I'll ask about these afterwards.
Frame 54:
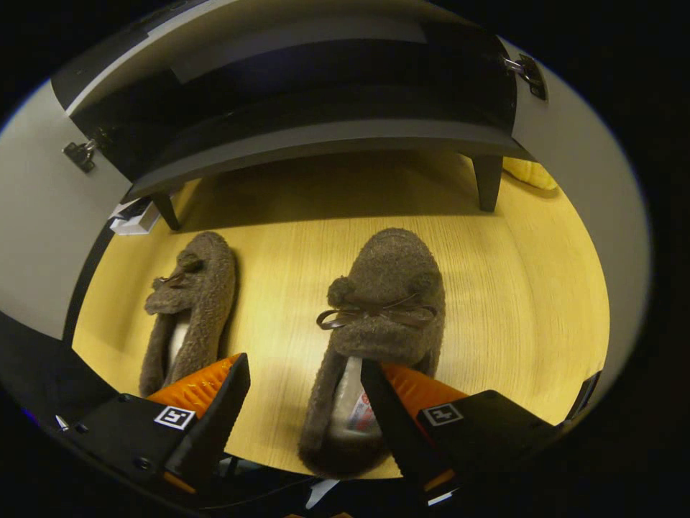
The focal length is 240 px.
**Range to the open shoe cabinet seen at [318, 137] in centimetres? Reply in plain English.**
That's 16.3 cm.

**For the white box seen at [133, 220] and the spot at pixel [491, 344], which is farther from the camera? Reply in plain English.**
Looks like the white box seen at [133, 220].

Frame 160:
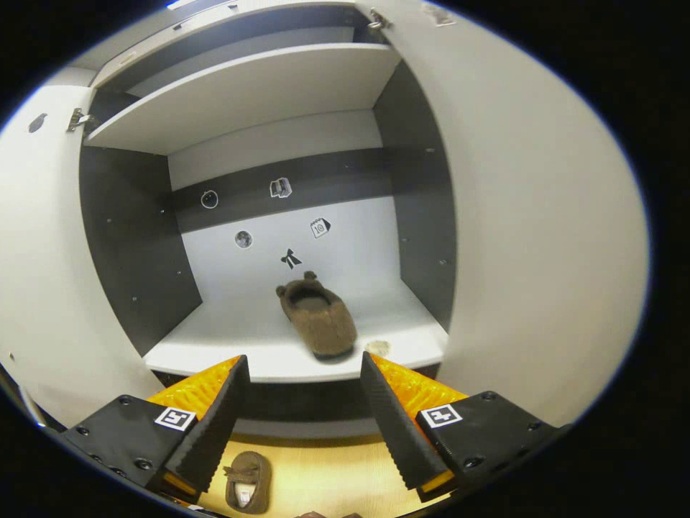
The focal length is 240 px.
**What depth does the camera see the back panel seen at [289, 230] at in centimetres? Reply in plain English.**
It's 46.0 cm away.

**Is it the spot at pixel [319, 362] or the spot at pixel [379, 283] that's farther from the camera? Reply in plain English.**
The spot at pixel [379, 283], I'd say.

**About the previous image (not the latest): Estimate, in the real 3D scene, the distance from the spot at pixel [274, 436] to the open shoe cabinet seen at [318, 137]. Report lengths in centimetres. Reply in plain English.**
That's roughly 29.5 cm.

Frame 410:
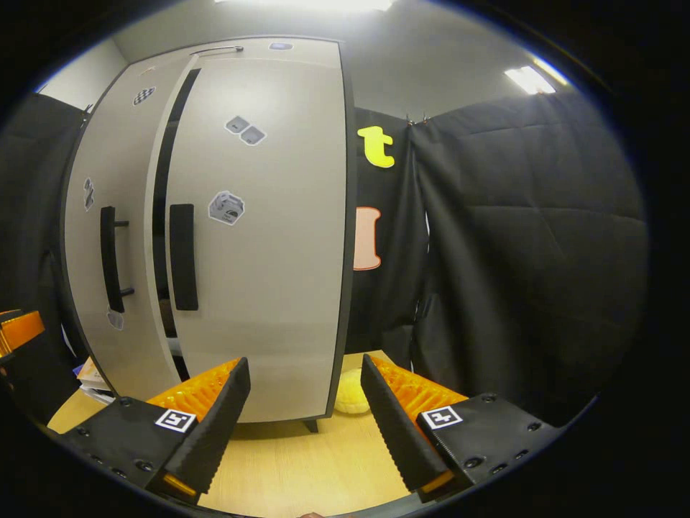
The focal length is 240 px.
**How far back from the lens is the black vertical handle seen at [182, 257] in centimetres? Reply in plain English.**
20.5 cm, roughly.

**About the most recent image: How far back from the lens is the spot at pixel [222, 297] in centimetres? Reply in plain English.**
It's 23.9 cm away.

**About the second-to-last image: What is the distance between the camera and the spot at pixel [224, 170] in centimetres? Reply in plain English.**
Depth: 40.9 cm.

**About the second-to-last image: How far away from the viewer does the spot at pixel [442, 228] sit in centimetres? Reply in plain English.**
That's 26.8 cm.

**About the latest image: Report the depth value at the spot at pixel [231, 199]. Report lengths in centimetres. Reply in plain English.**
About 23.0 cm from the camera.

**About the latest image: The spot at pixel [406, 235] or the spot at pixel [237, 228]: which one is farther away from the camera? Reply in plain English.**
The spot at pixel [406, 235] is more distant.

